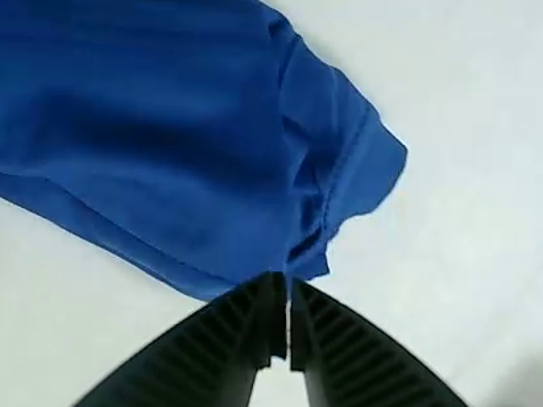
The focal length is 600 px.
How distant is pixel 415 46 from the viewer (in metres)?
0.24

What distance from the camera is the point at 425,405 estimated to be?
0.09 meters

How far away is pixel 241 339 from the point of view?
0.11 metres

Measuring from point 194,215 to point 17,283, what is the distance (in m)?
0.07

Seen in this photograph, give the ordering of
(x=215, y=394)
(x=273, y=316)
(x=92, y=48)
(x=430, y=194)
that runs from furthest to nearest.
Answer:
(x=430, y=194) → (x=92, y=48) → (x=273, y=316) → (x=215, y=394)

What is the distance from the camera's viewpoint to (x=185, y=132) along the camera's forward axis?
0.698 ft

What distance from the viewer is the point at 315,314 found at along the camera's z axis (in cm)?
11.9

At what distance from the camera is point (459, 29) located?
0.24m

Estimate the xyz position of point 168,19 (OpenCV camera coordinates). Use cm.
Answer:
(-3.6, -6.5, 21.1)

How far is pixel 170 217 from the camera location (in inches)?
8.46

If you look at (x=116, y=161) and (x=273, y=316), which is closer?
(x=273, y=316)

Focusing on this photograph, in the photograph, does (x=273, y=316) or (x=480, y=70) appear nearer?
(x=273, y=316)

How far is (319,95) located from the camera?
0.727ft

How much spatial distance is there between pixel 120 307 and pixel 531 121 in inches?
7.40

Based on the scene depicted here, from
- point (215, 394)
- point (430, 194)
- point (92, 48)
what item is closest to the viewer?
point (215, 394)

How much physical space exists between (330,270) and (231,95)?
0.268 feet

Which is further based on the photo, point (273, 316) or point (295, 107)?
point (295, 107)

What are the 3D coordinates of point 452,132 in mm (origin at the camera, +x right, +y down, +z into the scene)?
(76, -30, 249)

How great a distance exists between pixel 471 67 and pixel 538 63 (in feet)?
0.10

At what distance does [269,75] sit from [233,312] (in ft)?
0.40

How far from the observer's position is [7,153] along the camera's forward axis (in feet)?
0.66

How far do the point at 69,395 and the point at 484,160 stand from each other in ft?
0.63

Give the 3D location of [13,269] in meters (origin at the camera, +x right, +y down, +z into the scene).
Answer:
(-0.092, 0.024, 0.219)
